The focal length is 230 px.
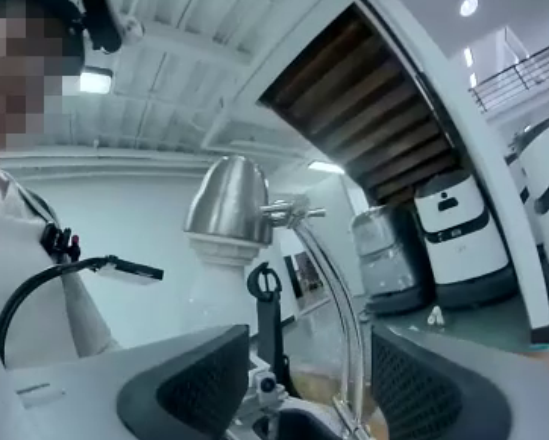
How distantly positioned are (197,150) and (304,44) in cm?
166.6

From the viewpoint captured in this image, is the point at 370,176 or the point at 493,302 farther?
the point at 370,176

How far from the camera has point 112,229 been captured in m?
2.12

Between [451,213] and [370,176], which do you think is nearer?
[451,213]

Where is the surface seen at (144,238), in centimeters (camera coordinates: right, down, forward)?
(-135.4, 20.2, 227.4)

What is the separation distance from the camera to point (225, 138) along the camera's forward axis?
249.0 cm

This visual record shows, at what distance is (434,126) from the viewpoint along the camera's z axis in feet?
5.94

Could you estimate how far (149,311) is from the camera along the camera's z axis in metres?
2.07

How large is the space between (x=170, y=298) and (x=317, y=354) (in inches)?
60.29

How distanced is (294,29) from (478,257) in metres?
2.08

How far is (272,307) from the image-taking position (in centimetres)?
82.7

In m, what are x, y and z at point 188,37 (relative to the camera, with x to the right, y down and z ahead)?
(-0.652, -1.288, 1.344)

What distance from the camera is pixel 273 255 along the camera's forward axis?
3164 mm

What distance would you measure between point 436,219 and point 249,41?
204.5 cm

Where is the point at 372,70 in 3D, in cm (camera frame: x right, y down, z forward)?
(82.7, -131.6, 165.8)

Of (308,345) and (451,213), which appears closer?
(451,213)

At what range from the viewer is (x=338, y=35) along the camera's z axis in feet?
4.68

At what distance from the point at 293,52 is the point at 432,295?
237.7 cm

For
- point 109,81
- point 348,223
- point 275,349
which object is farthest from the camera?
point 348,223

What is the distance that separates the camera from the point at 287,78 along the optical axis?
1861 millimetres

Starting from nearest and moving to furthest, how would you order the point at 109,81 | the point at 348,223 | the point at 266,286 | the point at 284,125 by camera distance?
the point at 266,286, the point at 109,81, the point at 284,125, the point at 348,223

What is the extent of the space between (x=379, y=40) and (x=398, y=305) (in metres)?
2.26

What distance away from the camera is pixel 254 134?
2.62 m
